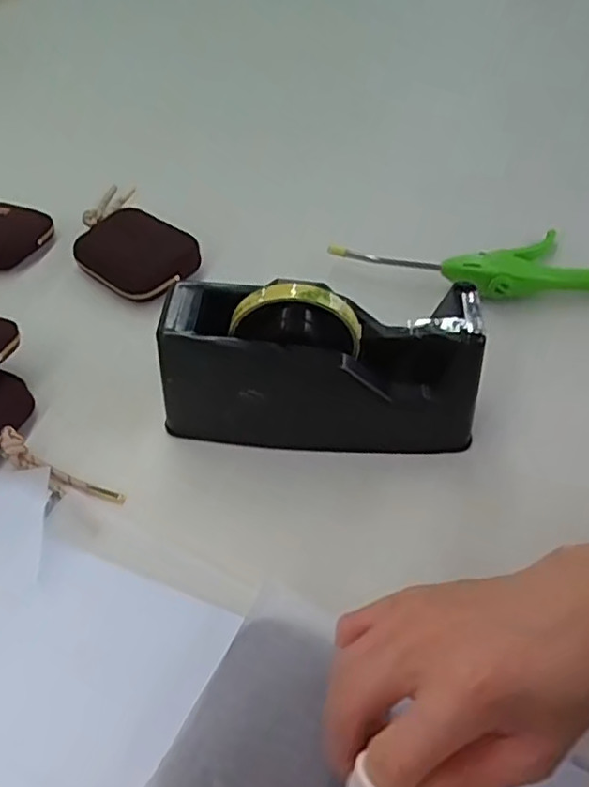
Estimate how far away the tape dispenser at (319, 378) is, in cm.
41.1
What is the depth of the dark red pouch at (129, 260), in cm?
56.8
